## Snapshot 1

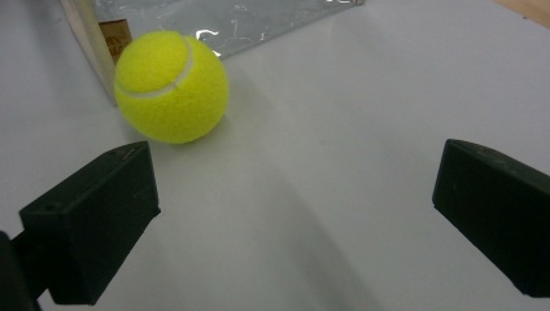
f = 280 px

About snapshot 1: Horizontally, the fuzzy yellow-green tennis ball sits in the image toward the left.
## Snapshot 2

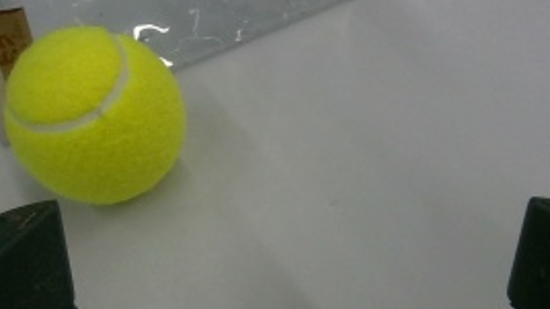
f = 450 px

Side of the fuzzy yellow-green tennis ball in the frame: left.
